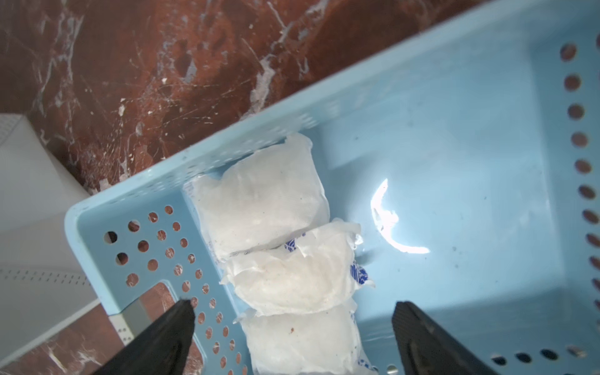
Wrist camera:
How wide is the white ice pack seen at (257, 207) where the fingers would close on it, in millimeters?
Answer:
62 millimeters
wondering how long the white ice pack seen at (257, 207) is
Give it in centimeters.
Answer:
9.3 centimeters
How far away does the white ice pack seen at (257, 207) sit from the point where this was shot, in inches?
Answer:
5.6 inches
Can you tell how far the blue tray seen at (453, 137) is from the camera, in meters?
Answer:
0.147 meters
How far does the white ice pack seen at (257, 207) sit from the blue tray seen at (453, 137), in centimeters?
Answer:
14.4 centimeters
